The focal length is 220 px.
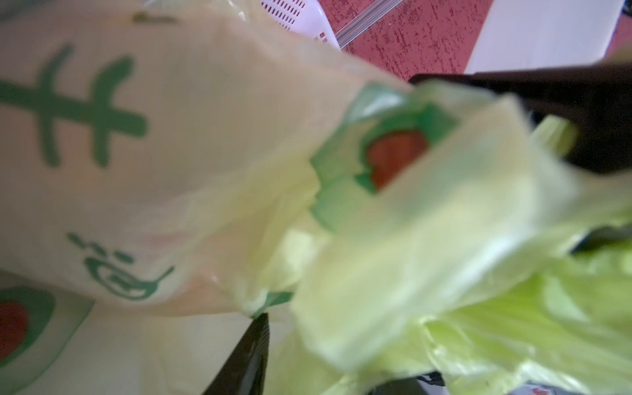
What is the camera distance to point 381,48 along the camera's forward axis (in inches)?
27.25

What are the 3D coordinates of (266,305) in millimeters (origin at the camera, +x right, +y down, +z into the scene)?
(-15, 34, 73)

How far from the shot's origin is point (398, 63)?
2.205ft

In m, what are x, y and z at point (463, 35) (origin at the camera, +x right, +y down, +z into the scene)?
(0.398, -0.399, 0.586)

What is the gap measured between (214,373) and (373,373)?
6.05 inches

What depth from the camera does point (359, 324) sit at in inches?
3.57

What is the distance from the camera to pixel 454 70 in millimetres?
604

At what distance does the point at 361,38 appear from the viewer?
0.717 m

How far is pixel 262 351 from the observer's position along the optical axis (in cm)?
8.4

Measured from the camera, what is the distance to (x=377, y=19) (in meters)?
0.682

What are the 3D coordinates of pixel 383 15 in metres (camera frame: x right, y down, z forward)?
(0.215, -0.517, 0.679)

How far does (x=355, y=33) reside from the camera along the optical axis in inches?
27.98

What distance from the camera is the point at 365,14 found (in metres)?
0.679
